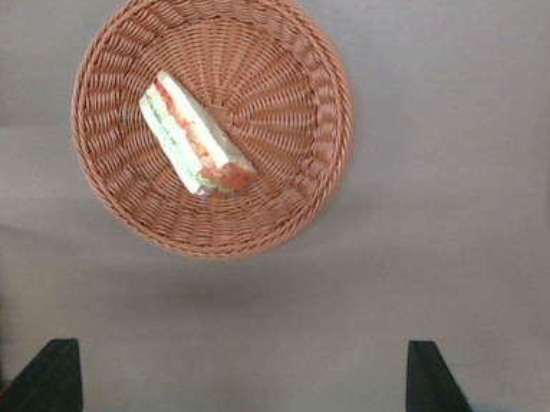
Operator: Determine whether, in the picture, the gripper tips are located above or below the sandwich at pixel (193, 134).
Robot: Below
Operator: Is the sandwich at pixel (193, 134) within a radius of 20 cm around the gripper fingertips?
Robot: No
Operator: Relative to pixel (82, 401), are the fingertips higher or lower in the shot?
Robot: Higher
